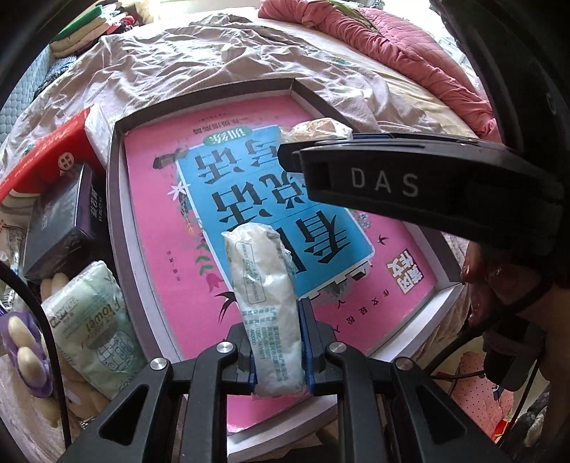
Camera distance of the white wrapped roll located at (265, 306)? Round it. Use a full sentence.
Answer: The white wrapped roll located at (265, 306) has a depth from the camera of 8 cm.
Camera distance of the shallow grey tray located at (118, 228)? Round it. Use a full sentence.
Answer: The shallow grey tray located at (118, 228) has a depth from the camera of 12 cm.
Camera distance of the spot at (209, 71)? Round it. Use a full sentence.
Answer: The spot at (209, 71) has a depth from the camera of 23 cm.
Camera distance of the spot at (417, 85)? Round it. Use a full sentence.
Answer: The spot at (417, 85) has a depth from the camera of 43 cm.
Camera distance of the spot at (390, 335)? Round it. Use a full sentence.
Answer: The spot at (390, 335) has a depth from the camera of 15 cm.
